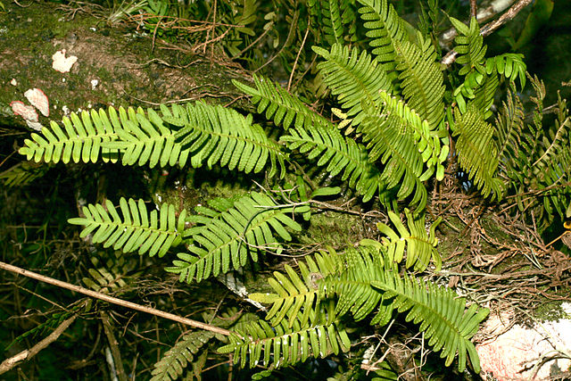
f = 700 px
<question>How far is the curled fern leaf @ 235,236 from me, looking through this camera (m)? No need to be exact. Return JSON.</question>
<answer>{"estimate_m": 0.39}</answer>
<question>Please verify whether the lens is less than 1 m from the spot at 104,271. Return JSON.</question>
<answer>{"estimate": true}</answer>
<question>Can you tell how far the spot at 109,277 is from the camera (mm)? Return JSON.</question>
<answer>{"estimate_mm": 524}</answer>
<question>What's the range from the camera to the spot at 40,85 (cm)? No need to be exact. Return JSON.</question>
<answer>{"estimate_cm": 46}</answer>
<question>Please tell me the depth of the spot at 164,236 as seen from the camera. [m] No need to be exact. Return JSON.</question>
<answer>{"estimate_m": 0.41}</answer>
